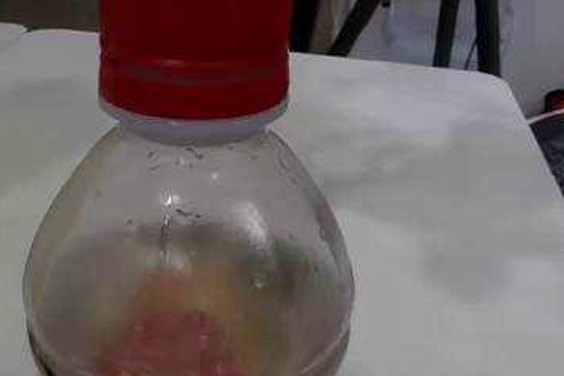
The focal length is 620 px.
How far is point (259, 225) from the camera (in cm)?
10.5
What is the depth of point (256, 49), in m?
0.09
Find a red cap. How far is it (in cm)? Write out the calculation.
Position in the image: (206, 29)
Endpoints: (102, 25), (289, 29)
Span in pixels = √((289 - 102)² + (29 - 25)²) = 187 px
Physical span ≈ 2.9 cm
Distance = focal length × physical span / span in pixels = 620 × 2.9 / 187 = 9.6 cm
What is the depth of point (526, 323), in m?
0.35
